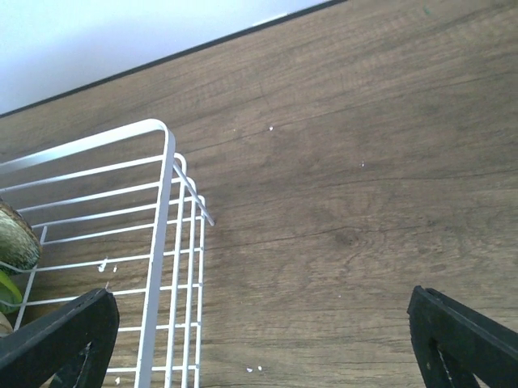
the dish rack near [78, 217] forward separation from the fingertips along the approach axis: 24.6 cm
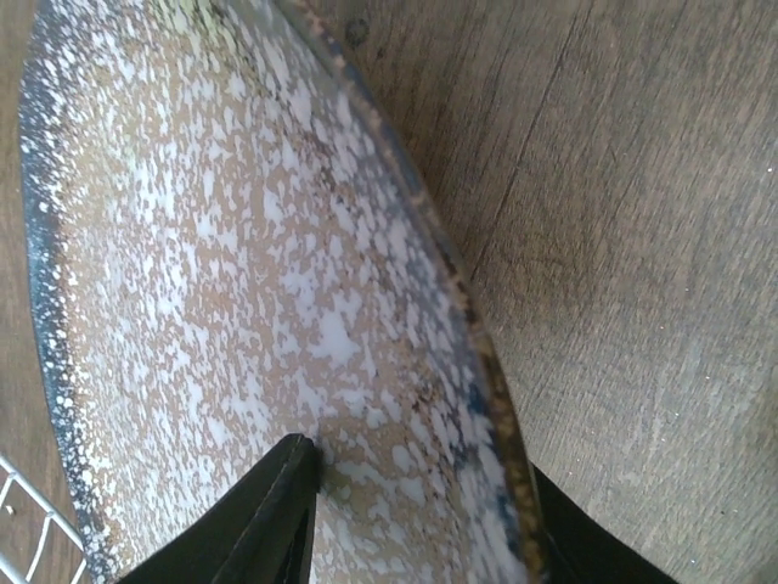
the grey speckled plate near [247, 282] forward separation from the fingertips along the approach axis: 3.7 cm
